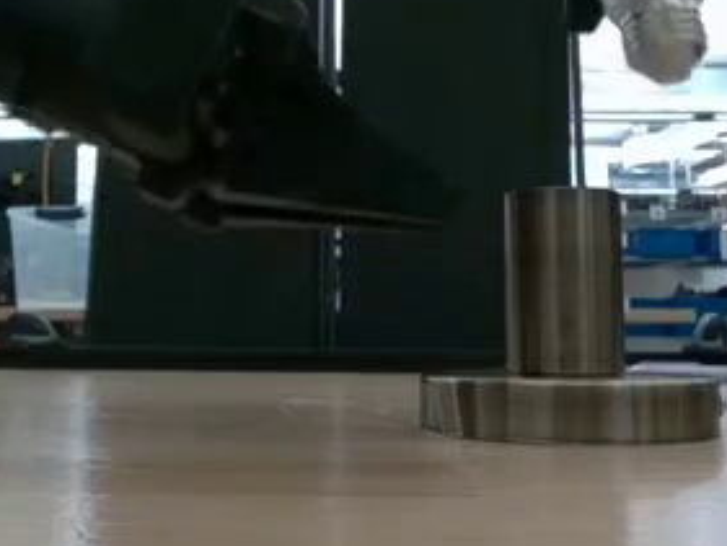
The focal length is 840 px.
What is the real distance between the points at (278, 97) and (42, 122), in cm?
8.0
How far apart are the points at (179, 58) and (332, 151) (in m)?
0.079
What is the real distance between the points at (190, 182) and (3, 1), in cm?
8.8
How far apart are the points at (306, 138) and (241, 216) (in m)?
0.051
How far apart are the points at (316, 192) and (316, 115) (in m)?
0.024
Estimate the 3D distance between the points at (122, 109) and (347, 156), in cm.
8.6
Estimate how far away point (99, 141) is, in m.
0.266
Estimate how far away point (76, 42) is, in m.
0.250
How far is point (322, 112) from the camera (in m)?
0.254
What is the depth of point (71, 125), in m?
0.265
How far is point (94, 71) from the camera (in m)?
0.186
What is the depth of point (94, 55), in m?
0.185
